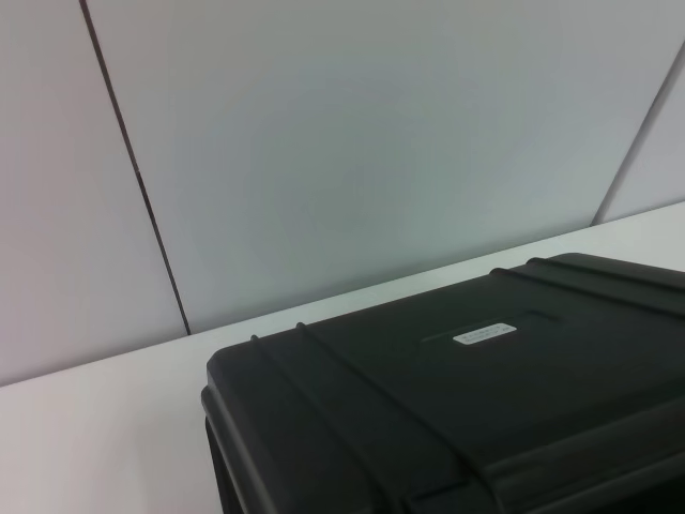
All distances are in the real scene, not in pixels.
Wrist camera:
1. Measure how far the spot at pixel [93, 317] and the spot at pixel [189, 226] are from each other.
around 5.3 in
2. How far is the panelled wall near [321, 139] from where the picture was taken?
around 21.8 in
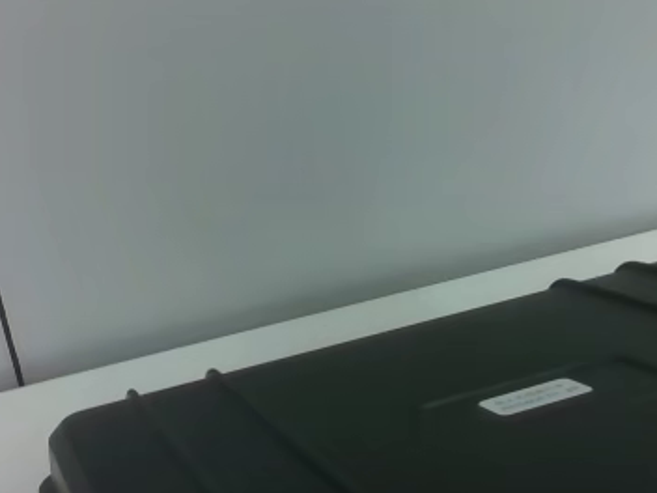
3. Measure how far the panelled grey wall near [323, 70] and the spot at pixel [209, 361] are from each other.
around 7.9 in
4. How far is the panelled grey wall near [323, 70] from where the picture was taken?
around 22.9 in
